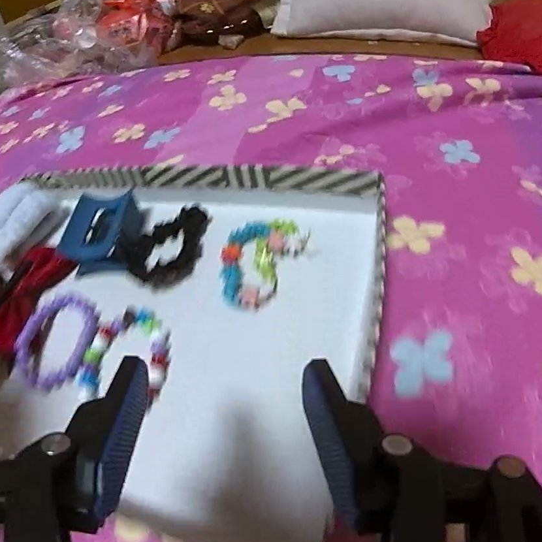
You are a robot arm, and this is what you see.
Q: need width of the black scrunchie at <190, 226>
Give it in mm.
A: 62 millimeters.
